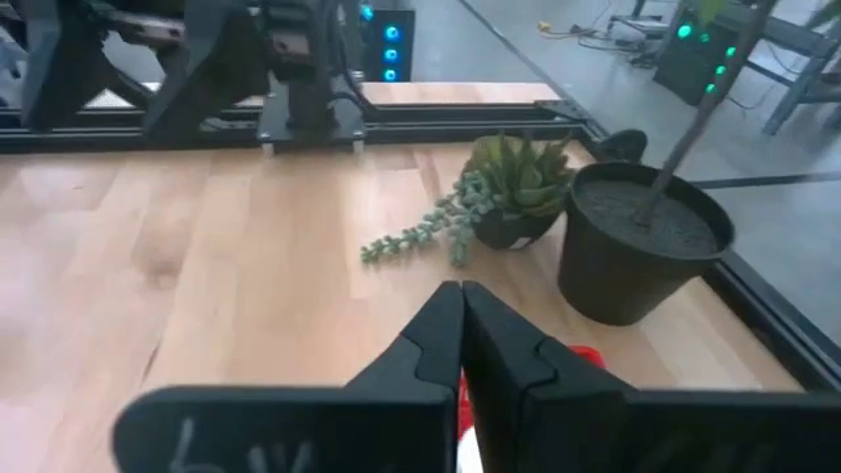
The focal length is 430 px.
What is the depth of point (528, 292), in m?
0.379
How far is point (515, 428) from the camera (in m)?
0.065
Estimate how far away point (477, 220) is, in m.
0.374
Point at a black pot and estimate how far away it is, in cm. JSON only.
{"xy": [503, 234], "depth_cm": 38.7}
